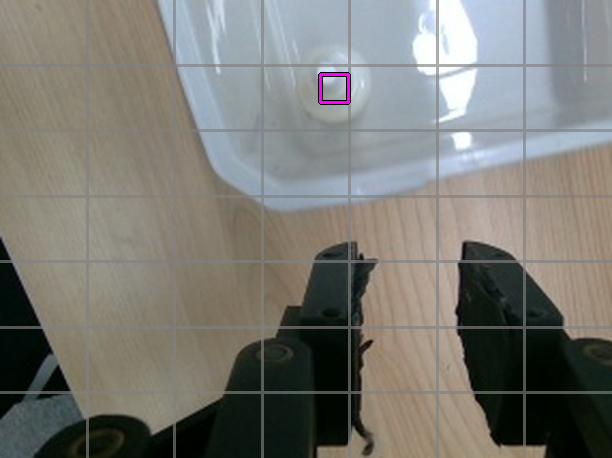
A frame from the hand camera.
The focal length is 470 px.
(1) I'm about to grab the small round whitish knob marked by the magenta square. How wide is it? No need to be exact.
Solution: 4 cm
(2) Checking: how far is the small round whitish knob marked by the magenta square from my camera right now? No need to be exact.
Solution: 23 cm
